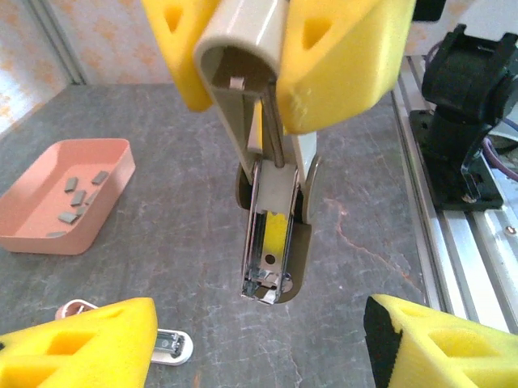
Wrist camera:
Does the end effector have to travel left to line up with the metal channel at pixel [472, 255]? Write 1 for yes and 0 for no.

0

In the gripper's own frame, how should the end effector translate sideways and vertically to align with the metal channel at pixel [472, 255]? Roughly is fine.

Right 0.21 m, down 0.12 m.

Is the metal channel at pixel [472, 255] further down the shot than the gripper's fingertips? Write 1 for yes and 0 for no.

0.

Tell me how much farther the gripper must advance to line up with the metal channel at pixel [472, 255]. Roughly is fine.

About 0.19 m.

